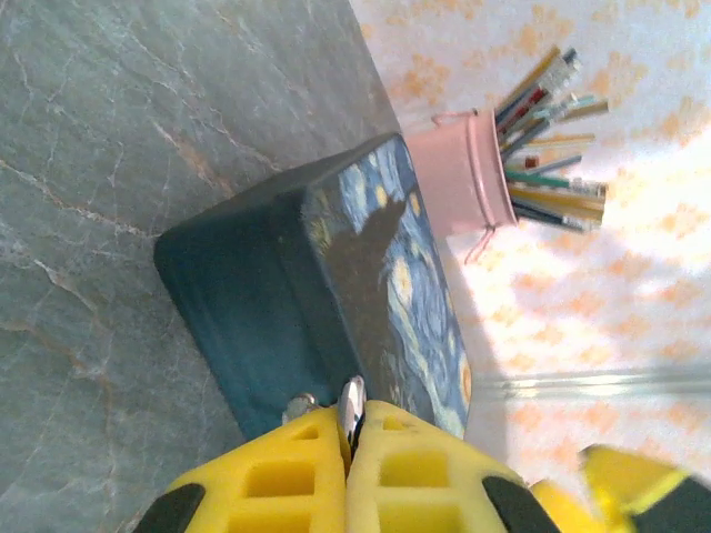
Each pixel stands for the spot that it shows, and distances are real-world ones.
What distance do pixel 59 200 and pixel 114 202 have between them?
2.0 centimetres

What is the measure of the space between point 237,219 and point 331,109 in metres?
0.221

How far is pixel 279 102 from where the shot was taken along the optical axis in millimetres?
275

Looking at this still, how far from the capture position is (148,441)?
0.515 feet

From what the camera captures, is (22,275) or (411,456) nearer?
(411,456)

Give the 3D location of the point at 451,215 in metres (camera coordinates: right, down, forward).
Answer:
(0.078, -0.040, 0.337)

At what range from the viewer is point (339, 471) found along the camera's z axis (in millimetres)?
65

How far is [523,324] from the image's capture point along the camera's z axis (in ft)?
2.474

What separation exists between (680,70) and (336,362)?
1.632 ft

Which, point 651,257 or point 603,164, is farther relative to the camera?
point 651,257

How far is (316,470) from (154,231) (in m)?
0.137

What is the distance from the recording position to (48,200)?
14.0cm

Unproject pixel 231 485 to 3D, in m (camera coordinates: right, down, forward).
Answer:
(-0.017, 0.031, 0.062)

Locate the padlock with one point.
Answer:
(298, 408)

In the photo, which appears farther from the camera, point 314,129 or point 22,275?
point 314,129

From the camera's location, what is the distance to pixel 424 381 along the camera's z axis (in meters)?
0.205

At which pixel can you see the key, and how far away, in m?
(352, 398), 0.088 m

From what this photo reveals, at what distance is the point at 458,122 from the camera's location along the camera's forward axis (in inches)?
13.13

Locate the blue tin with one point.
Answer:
(279, 289)

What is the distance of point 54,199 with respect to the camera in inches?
5.57
